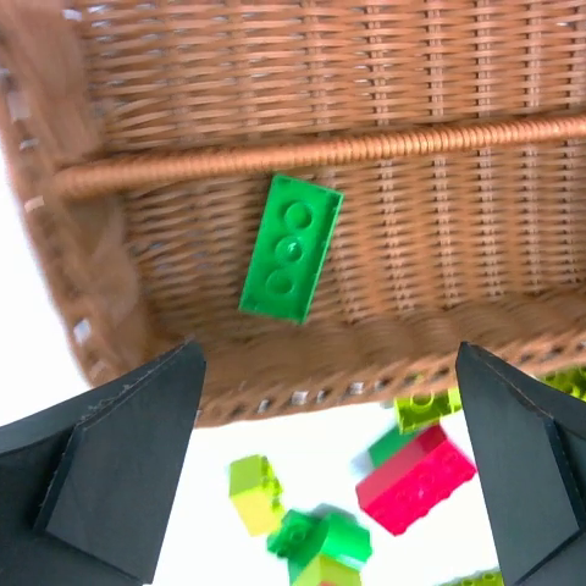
### Should a centred tool travel towards or away from the left side of the frame to grab the brown wicker tray at (536,214)?
Away from.

### Which way does the brown wicker tray at (536,214) travel if it's shoved outward, away from the photo's middle, left or right?
Right.

